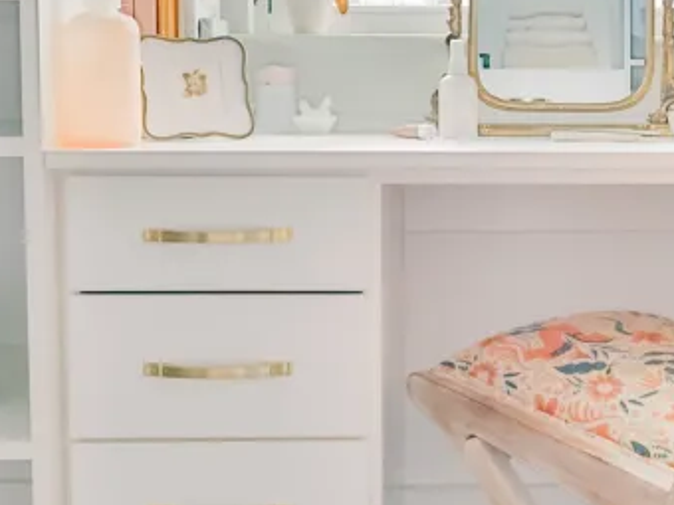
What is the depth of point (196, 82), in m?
2.053
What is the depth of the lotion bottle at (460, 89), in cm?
219.1
